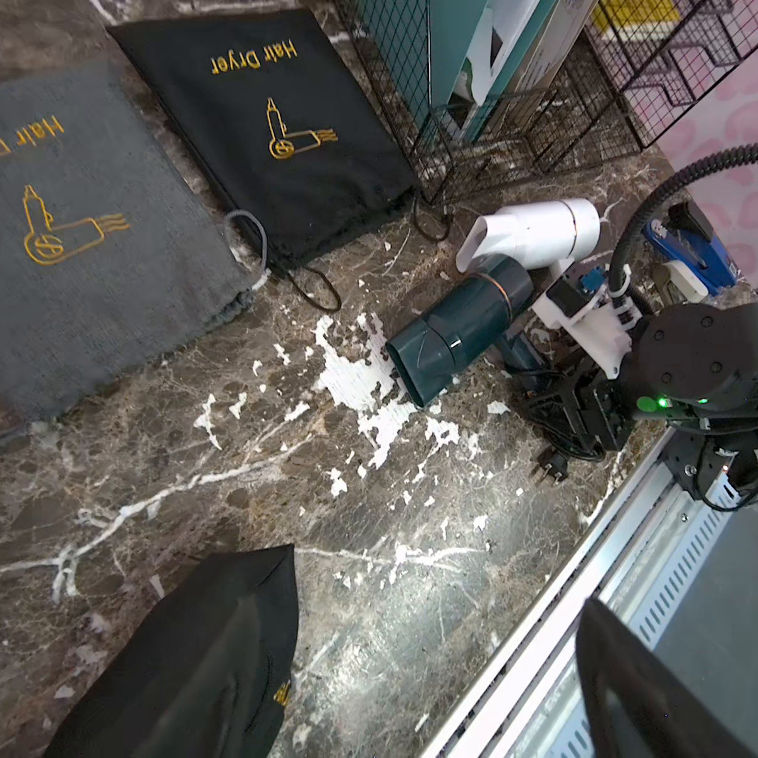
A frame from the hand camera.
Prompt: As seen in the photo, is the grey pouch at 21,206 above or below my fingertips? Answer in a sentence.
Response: The grey pouch at 21,206 appears above the fingertips in the photo.

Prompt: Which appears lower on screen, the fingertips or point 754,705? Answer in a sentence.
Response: In the picture, point 754,705 appears lower than the fingertips.

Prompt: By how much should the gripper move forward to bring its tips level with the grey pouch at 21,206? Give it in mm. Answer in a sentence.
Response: Along the tool axis, the grey pouch at 21,206 sits beyond the tool tip by 286 millimetres.

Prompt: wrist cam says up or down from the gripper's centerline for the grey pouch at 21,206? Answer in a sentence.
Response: Aiming the end effector at the grey pouch at 21,206 requires, in the camera image, a move up.

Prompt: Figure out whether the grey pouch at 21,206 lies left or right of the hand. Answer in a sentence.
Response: Aligning the TCP with the grey pouch at 21,206 requires a shift to the left.

